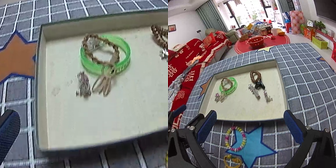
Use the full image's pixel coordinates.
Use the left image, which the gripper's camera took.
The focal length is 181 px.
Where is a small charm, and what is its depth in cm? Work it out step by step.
Position in the image: (83, 83)
Edges: (83, 96), (85, 73)
Size in the image = √((85 - 83)² + (96 - 73)²) = 23 px
Physical size ≈ 3.1 cm
Distance = focal length · physical size / size in the image = 181 · 3.1 / 23 = 24.4 cm
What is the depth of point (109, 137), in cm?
18.9
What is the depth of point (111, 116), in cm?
20.7
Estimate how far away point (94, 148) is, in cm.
16.2
